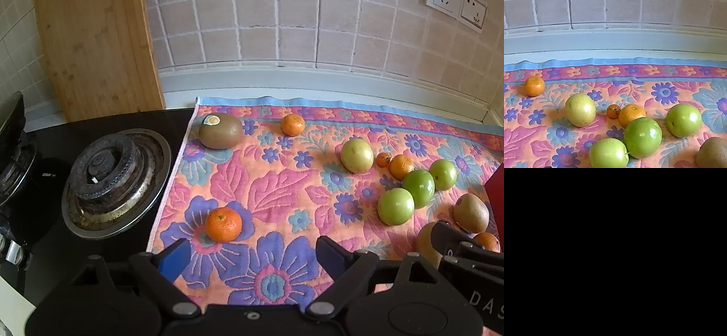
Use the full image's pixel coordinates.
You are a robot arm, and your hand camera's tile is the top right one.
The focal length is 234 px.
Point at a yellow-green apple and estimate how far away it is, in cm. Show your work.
Pixel: (580, 109)
Edge pixels: (580, 93), (580, 127)
Apparent span = 127 - 93 = 34 px
Real span ≈ 4.8 cm
Distance from the camera = focal length · real span / apparent span = 234 · 4.8 / 34 = 33.0 cm
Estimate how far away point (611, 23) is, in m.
0.471
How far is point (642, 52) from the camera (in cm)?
49.9
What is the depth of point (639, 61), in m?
0.466
